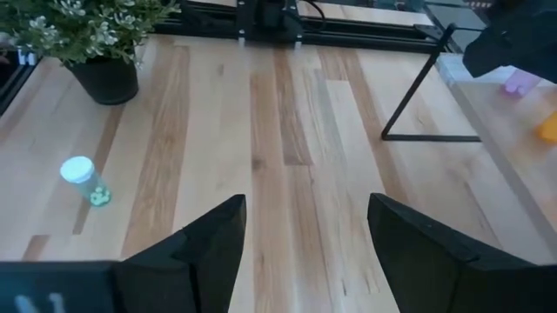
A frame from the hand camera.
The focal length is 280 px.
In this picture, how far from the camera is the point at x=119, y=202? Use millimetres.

Its depth is about 314 millimetres.

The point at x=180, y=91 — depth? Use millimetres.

Approximately 430 millimetres.

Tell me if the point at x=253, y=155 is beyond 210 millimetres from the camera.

yes

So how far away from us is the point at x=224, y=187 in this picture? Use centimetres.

Estimated at 34.3 centimetres.

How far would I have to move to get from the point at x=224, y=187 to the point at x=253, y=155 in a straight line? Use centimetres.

About 6.1 centimetres.

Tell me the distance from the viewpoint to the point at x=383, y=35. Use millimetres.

597 millimetres.

